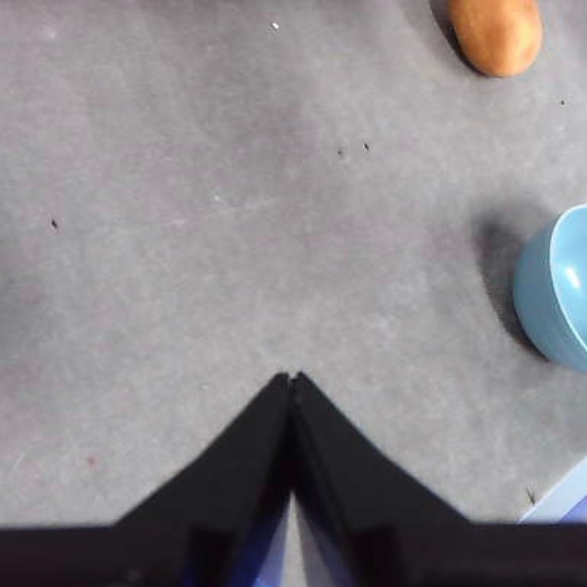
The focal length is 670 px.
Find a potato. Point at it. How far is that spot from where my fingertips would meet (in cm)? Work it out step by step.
Where the fingertips would meet: at (295, 421), depth ≈ 12.3 cm
Potato: at (493, 8), depth ≈ 50.6 cm
Ahead = object depth - fingertip depth = 50.6 - 12.3 = 38.3 cm
Right of the fingertips ≈ 15.2 cm
Down from the fingertips ≈ -22.0 cm
Distance = sqrt(ahead^2 + right^2 + down^2) = sqrt(38.3^2 + 15.2^2 + (-22.0)^2) = 46.7 cm
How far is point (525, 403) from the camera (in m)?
0.45
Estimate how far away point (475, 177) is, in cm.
50.1
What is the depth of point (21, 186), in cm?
31.7
